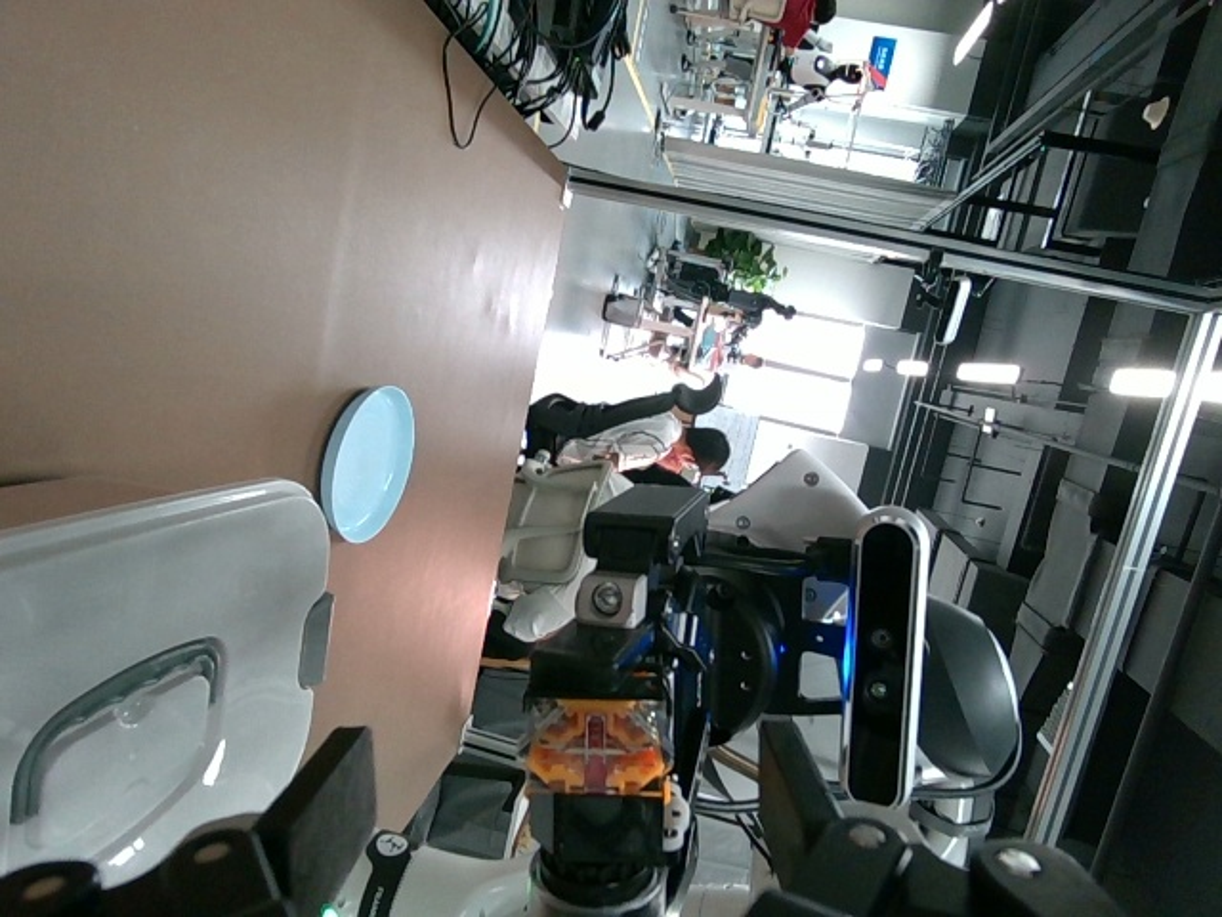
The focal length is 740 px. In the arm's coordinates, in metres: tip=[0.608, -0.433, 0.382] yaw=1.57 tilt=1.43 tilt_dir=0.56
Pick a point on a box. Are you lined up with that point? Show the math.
Box: pixel (153, 595)
Where the gripper would land if lowered straight down: left of the picture
Offset right in the picture: about 0.033 m
Offset up in the picture: about -0.165 m
Picture right, in the arm's axes = (cos(yaw), sin(yaw)) = (cos(1.57), sin(1.57)) = (0.001, 1.000)
Picture up, in the arm's axes = (-sin(yaw), cos(yaw)) = (-1.000, 0.001)
Move = offset right * picture right + offset up * picture up = 0.033 * (0.001, 1.000) + (-0.165) * (-1.000, 0.001) = (0.165, 0.033) m
Target = tip + move = (0.608, -0.433) + (0.165, 0.033) = (0.773, -0.400) m
Distance to move = sqrt(0.165^2 + 0.033^2) = 0.168 m
Lined up (within 0.02 m)? 0.168 >= 0.02, so no
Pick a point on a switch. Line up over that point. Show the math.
Switch: pixel (602, 747)
Where the gripper would land if lowered straight down: left of the picture
Offset right in the picture: about 0.016 m
Offset up in the picture: about -0.124 m
Picture right, in the arm's axes = (cos(yaw), sin(yaw)) = (cos(1.57), sin(1.57)) = (0.001, 1.000)
Picture up, in the arm's axes = (-sin(yaw), cos(yaw)) = (-1.000, 0.001)
Move = offset right * picture right + offset up * picture up = 0.016 * (0.001, 1.000) + (-0.124) * (-1.000, 0.001) = (0.124, 0.016) m
Target = tip + move = (0.608, -0.433) + (0.124, 0.016) = (0.732, -0.417) m
Distance to move = sqrt(0.124^2 + 0.016^2) = 0.125 m
Already lined up (within 0.02 m)? 0.125 >= 0.02, so no
